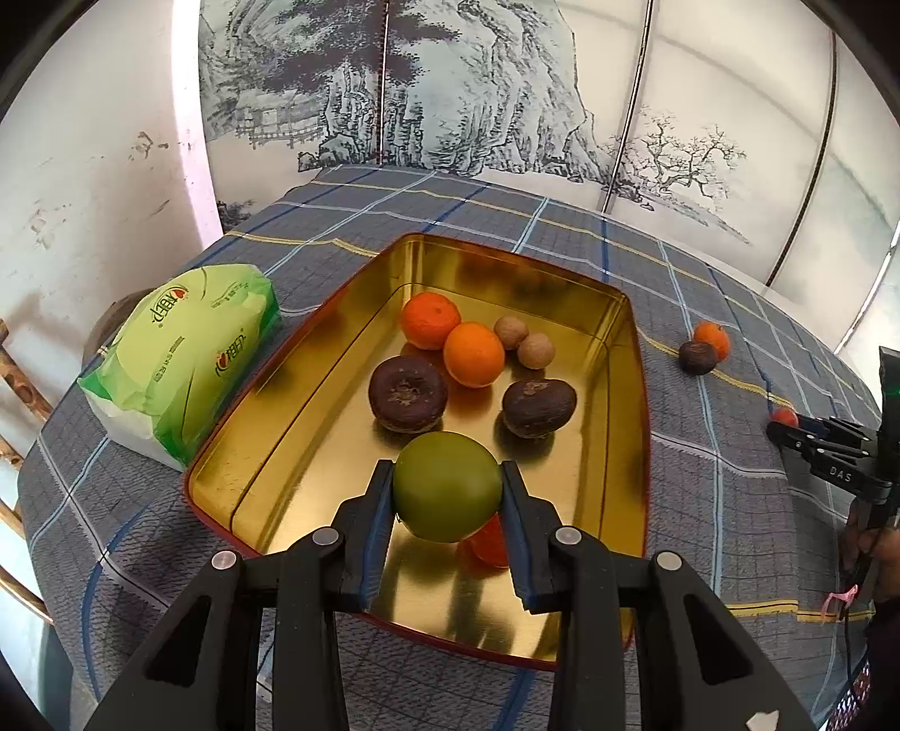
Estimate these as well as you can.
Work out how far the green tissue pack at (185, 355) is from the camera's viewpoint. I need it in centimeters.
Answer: 14.2 cm
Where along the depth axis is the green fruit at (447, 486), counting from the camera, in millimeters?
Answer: 101 mm
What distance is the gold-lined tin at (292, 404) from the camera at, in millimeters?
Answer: 176 mm
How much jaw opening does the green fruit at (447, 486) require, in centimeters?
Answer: 3.5 cm
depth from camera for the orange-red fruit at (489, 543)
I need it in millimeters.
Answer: 129 mm
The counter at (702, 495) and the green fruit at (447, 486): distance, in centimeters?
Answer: 18.6 cm
